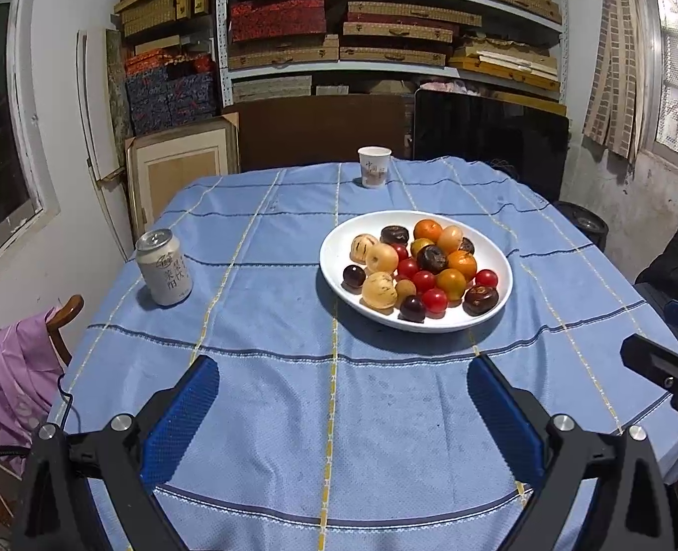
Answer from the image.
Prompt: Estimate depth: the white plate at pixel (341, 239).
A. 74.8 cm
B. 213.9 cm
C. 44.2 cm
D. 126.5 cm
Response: C.

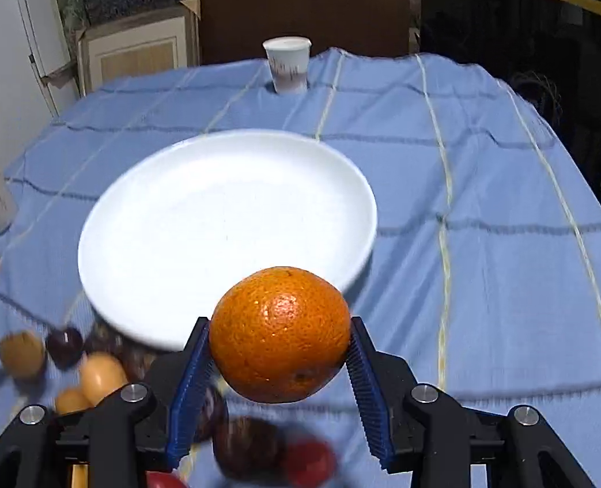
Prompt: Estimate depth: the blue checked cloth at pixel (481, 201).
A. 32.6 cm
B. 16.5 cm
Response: A.

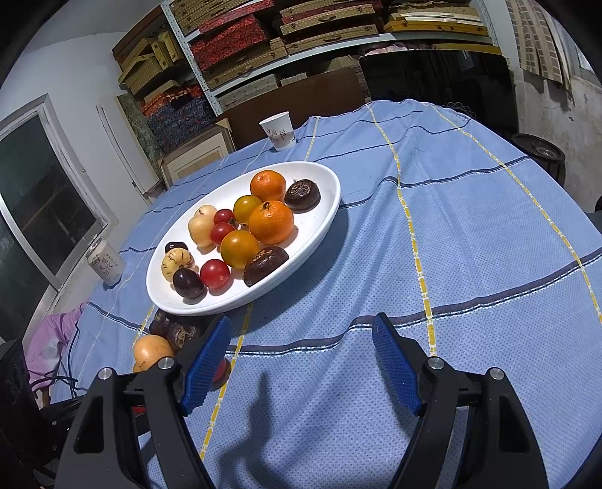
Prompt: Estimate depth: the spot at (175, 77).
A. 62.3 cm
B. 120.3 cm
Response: B.

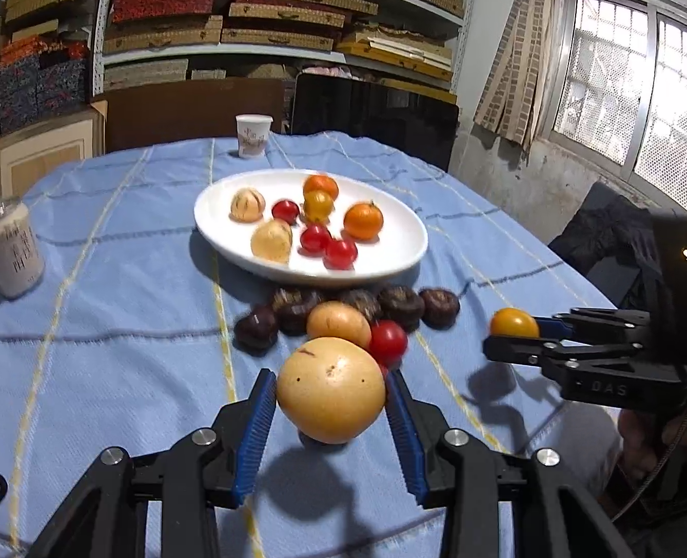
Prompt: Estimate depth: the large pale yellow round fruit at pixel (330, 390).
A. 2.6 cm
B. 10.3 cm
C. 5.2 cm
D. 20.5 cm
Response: B.

